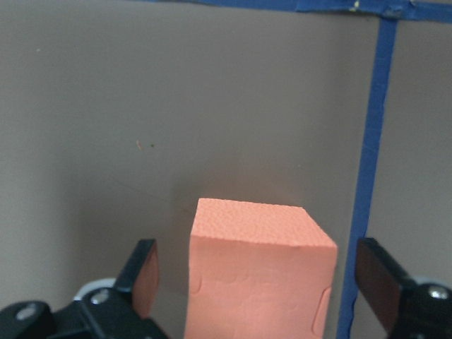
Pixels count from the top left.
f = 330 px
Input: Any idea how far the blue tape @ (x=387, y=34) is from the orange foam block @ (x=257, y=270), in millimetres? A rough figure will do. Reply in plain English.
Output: approx 143 millimeters
